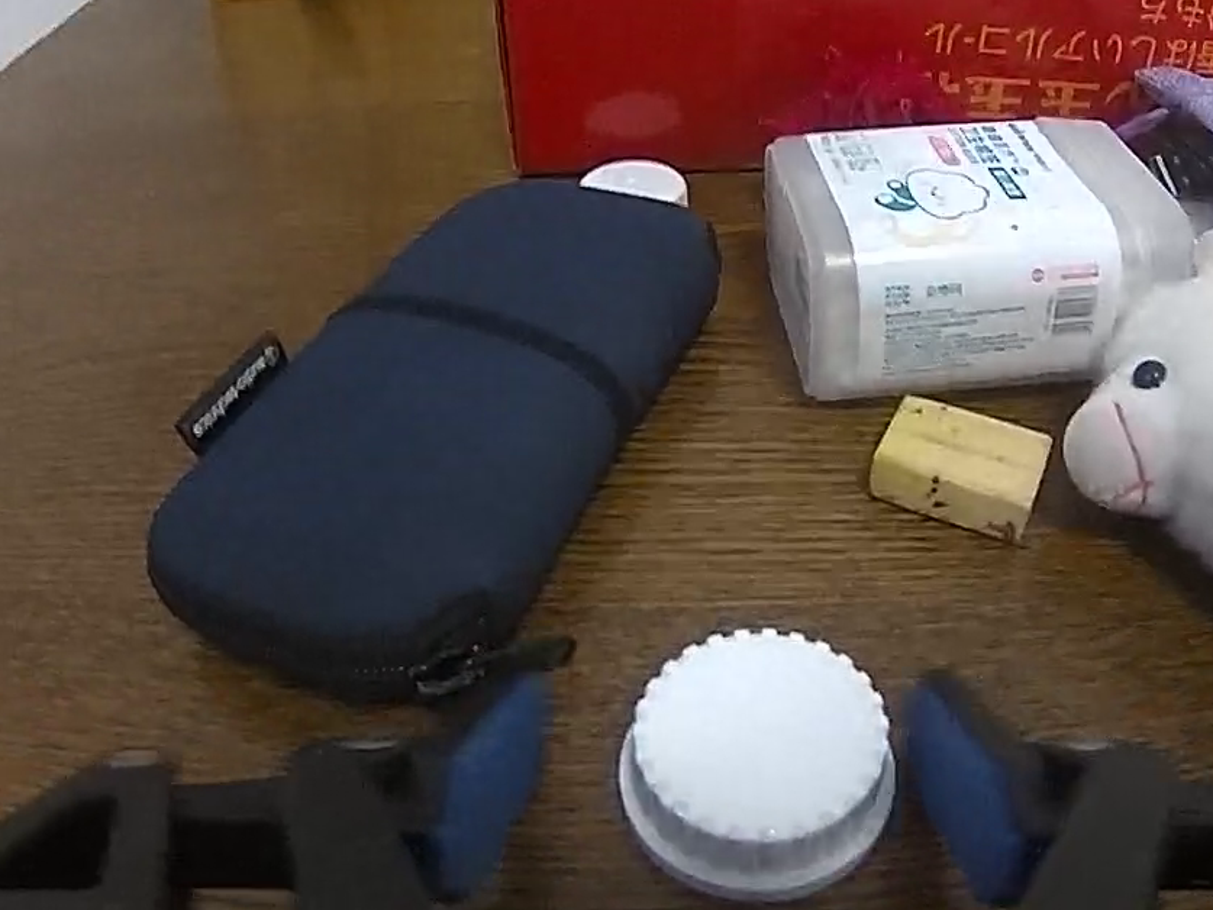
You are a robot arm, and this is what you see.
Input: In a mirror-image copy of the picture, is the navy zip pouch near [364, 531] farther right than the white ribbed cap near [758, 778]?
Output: yes
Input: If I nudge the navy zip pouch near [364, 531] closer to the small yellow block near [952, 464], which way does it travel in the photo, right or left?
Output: right
